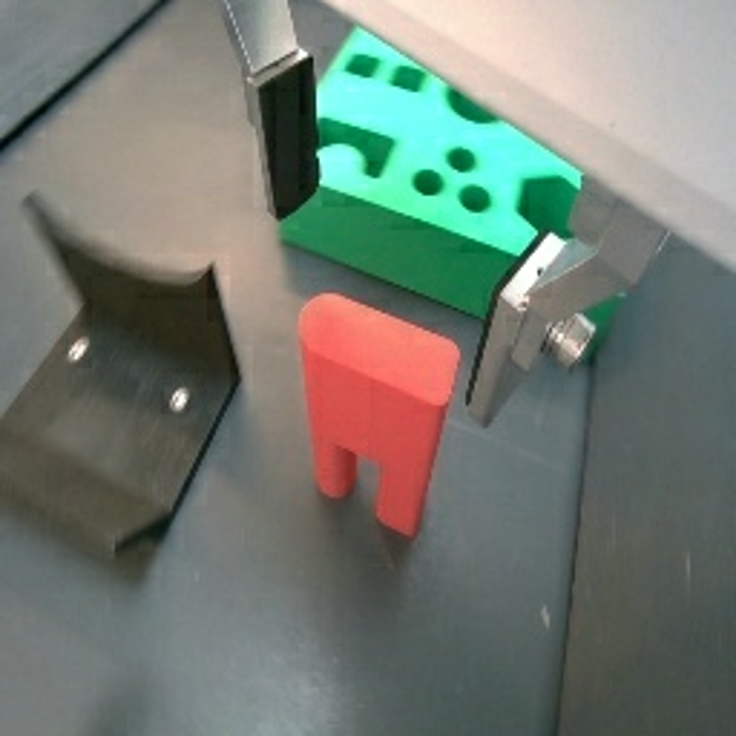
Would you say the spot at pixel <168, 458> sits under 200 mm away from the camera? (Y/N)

N

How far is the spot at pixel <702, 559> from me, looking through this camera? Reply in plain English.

The scene depth at the spot at pixel <702, 559> is 187 mm.

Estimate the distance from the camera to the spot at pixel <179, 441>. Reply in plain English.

The distance from the camera to the spot at pixel <179, 441> is 258 mm.

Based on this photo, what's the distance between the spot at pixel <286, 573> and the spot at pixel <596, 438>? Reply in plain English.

Measured point to point, the spot at pixel <286, 573> and the spot at pixel <596, 438> are 182 mm apart.

